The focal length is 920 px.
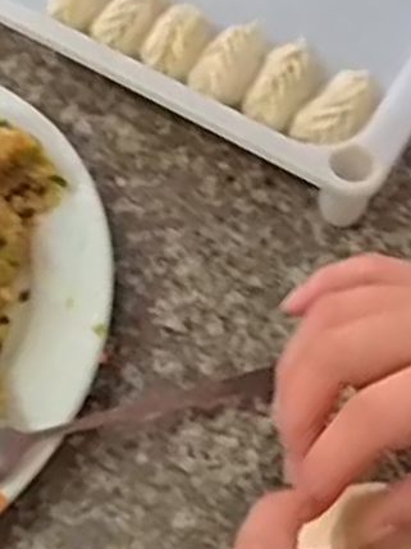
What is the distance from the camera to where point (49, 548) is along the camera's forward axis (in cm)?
37.5

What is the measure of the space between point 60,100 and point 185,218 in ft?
0.315

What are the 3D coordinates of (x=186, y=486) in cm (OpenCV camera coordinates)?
(-0.8, 8.5, 38.3)

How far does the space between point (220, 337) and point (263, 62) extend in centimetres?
12.8

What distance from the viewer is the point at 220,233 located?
0.432 meters

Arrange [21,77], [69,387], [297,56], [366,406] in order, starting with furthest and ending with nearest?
[21,77] → [297,56] → [69,387] → [366,406]

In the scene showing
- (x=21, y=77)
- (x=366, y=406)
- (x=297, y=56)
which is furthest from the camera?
(x=21, y=77)

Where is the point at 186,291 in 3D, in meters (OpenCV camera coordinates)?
(-0.009, 0.007, 0.420)

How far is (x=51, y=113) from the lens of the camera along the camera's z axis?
0.463 meters

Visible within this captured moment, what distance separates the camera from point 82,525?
37.8cm

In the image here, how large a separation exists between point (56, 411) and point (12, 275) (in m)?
0.068

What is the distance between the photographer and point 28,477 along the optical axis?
0.360m

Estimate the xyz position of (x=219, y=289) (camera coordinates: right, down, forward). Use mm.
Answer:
(6, 7, 421)

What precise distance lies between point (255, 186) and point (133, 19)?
100 millimetres

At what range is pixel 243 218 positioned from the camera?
1.428 feet

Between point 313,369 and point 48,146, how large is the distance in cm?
19.1

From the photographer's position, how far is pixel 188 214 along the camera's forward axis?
1.429 ft

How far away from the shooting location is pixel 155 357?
0.407 metres

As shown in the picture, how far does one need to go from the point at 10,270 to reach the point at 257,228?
0.379 feet

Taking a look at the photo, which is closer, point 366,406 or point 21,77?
point 366,406

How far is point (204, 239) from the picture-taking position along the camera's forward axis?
0.430 m

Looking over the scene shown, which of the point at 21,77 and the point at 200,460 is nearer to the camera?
the point at 200,460

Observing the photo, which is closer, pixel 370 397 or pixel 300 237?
pixel 370 397
